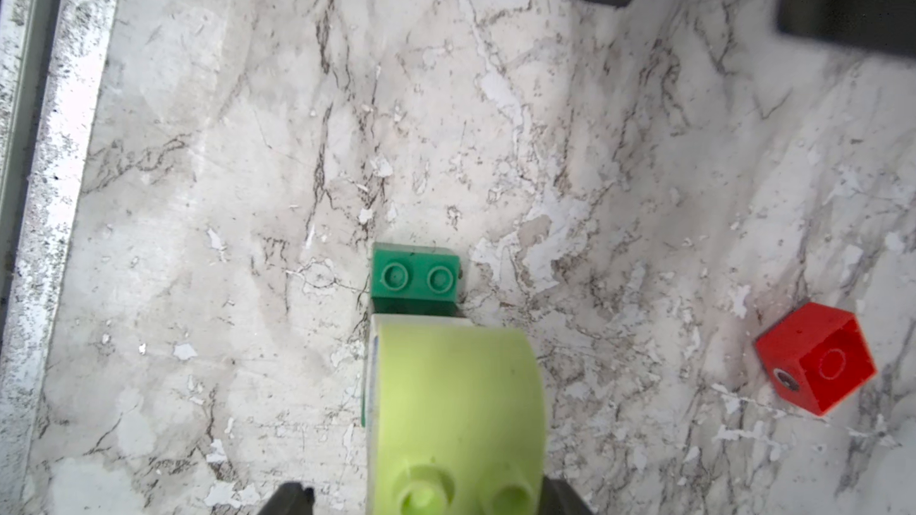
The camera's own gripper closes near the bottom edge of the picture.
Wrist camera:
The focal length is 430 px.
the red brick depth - 181 millimeters
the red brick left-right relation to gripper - right
